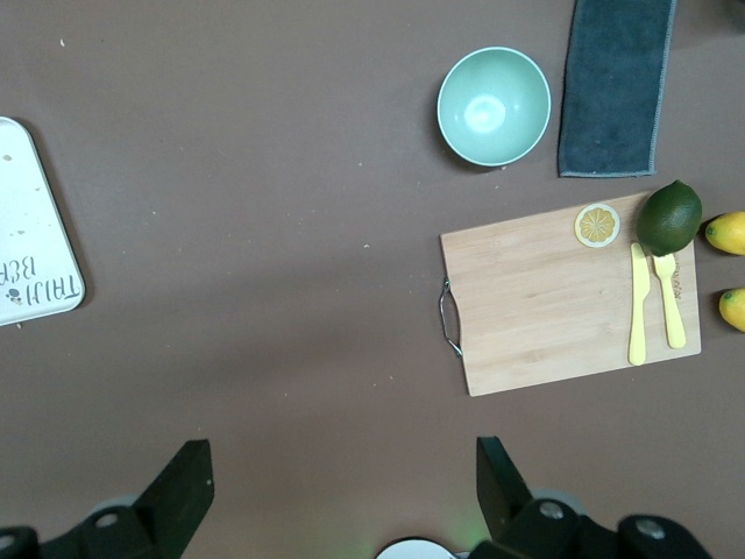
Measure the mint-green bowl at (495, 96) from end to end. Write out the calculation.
Physical span ≈ 13.7 cm
Opposite edges: (494, 47), (494, 165)
Apparent span = 165 - 47 = 118 px
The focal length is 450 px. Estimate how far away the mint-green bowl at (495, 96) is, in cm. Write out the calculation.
Distance from the camera = focal length · physical span / apparent span = 450 · 13.7 / 118 = 52.2 cm
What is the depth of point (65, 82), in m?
0.576
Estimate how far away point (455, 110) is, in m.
0.559
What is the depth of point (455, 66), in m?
0.525
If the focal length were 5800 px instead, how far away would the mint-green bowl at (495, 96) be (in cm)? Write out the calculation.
Distance from the camera = focal length · physical span / apparent span = 5800 · 13.7 / 118 = 673.4 cm
